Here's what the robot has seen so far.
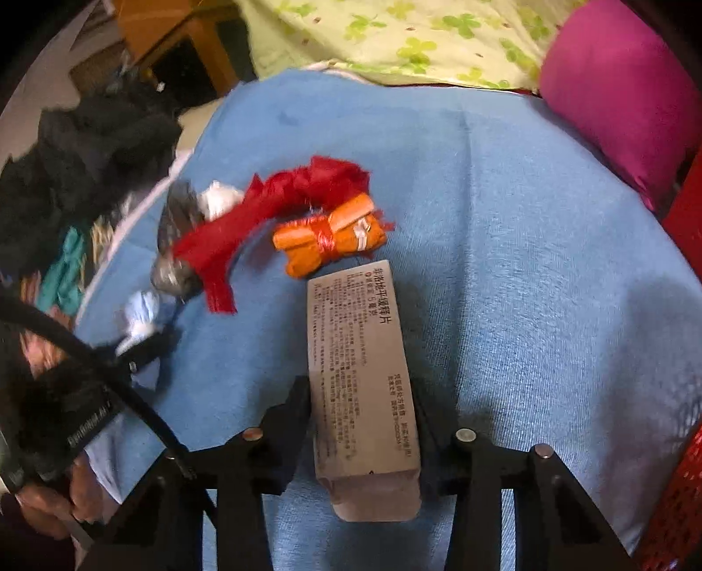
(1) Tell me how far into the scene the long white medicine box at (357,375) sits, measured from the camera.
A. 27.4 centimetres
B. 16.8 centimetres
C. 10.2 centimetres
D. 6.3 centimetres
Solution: C
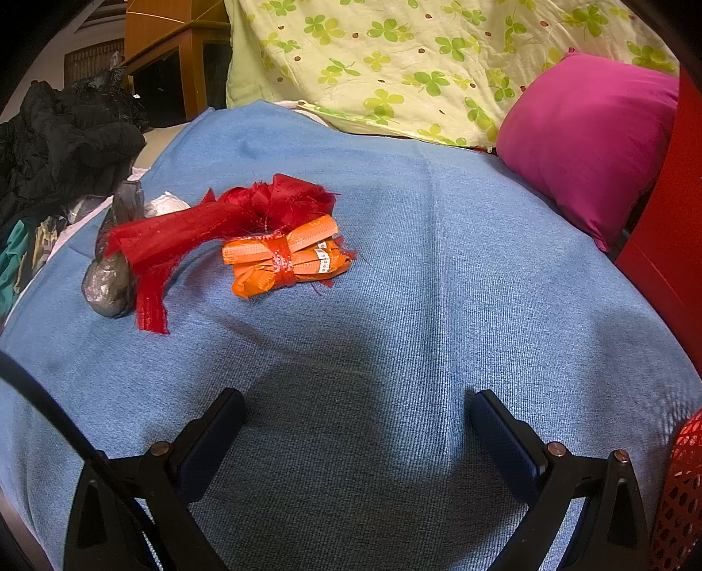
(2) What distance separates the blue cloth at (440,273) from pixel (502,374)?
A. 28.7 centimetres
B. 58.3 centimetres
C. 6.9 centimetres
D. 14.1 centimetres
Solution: C
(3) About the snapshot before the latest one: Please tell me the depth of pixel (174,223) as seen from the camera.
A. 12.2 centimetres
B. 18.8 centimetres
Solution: B
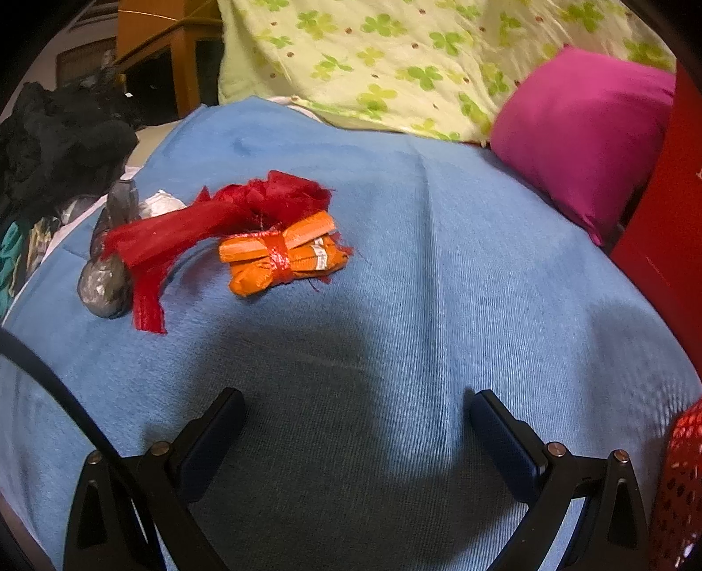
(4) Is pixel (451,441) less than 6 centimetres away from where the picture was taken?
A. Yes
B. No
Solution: B
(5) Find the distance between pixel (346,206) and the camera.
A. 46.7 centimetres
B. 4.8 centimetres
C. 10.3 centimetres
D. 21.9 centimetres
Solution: D
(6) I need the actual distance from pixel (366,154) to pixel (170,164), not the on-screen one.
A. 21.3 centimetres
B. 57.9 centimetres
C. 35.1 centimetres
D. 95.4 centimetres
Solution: C
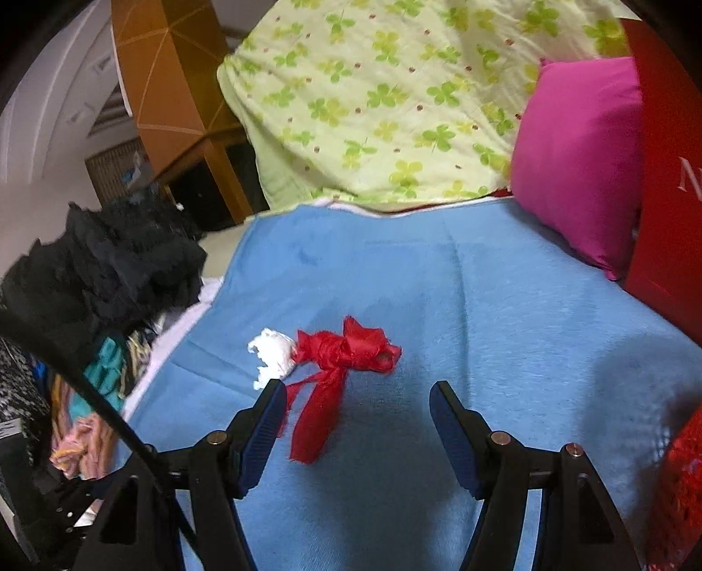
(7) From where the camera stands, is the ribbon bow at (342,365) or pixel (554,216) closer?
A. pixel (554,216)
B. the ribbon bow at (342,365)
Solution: B
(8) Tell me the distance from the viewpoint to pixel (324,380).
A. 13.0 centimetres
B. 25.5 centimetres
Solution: B
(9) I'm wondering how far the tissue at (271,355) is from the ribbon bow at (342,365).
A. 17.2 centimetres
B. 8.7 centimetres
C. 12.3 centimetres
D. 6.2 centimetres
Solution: B
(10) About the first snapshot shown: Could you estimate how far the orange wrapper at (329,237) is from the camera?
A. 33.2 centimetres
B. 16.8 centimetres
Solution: B
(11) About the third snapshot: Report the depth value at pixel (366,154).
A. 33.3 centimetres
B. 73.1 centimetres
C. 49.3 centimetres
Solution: A
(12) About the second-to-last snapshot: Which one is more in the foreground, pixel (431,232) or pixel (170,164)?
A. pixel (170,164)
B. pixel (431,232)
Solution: B
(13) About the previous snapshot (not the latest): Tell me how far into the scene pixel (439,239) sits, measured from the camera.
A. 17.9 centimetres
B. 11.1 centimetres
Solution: A
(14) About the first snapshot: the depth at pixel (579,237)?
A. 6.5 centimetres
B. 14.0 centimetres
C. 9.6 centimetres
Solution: B
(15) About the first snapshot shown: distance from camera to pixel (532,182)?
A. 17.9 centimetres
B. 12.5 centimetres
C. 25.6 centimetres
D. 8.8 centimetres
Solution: A
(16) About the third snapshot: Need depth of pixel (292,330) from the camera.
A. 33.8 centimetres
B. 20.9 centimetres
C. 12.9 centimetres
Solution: C
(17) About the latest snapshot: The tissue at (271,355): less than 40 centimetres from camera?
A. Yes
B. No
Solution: A
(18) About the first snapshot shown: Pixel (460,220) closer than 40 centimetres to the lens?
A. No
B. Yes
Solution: B
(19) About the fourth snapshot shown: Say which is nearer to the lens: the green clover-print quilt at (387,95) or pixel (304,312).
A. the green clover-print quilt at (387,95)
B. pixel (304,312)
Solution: B
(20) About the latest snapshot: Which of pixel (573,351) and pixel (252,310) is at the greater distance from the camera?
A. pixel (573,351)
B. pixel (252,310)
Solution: B
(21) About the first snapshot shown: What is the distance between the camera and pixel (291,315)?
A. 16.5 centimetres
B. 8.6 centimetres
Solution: A
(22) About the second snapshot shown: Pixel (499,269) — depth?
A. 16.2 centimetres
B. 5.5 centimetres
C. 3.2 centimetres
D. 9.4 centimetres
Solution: A
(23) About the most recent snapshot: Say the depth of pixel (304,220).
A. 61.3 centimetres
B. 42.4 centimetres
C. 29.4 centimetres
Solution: A
